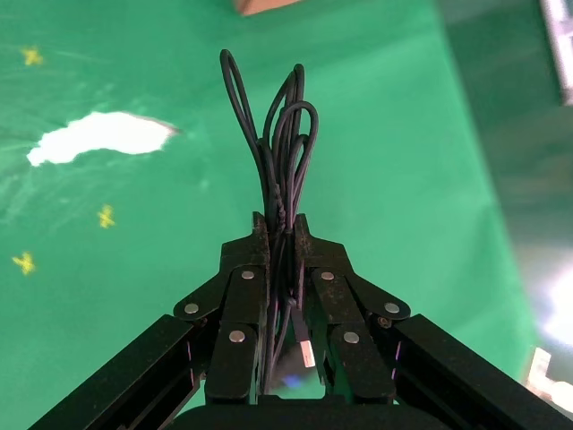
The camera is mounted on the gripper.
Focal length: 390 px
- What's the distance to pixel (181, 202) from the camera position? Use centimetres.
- The camera is 31 centimetres from pixel (181, 202).
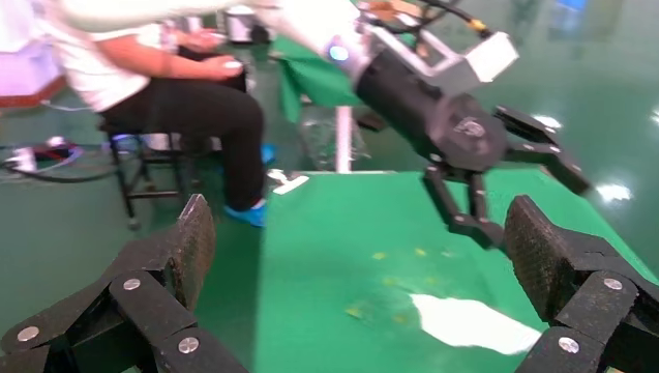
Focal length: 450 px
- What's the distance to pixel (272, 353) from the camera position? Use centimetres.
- The camera is 58 centimetres from pixel (272, 353).
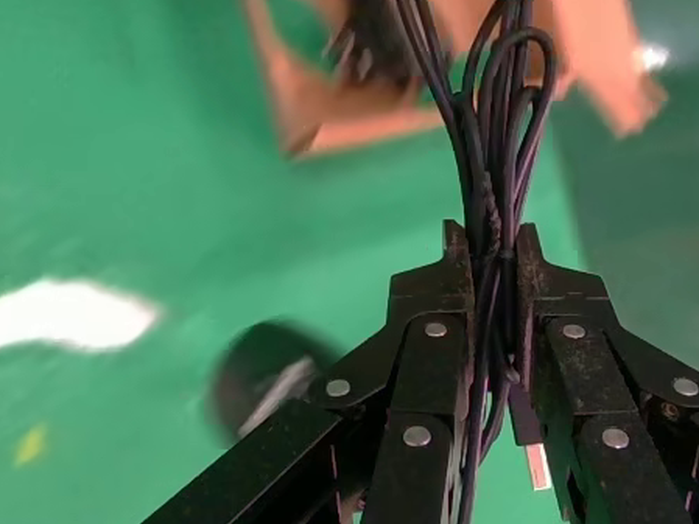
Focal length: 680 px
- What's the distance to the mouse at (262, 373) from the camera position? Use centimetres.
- The camera is 40 centimetres from the mouse at (262, 373).
